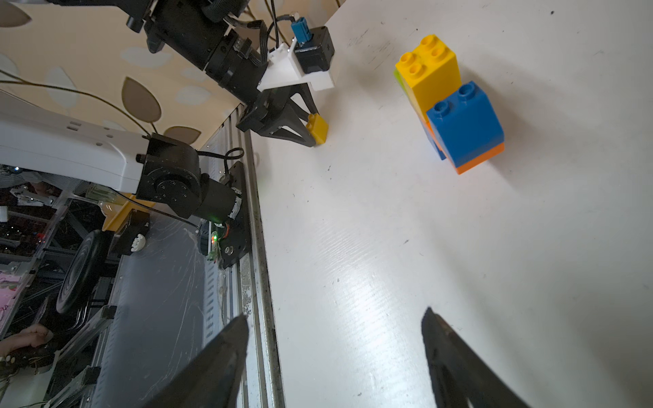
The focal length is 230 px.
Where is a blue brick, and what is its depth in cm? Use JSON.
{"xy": [466, 125], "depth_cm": 14.5}
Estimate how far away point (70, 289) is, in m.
1.060
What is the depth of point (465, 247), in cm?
18.8
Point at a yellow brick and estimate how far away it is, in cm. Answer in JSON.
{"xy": [318, 126], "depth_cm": 32.6}
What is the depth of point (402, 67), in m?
0.170
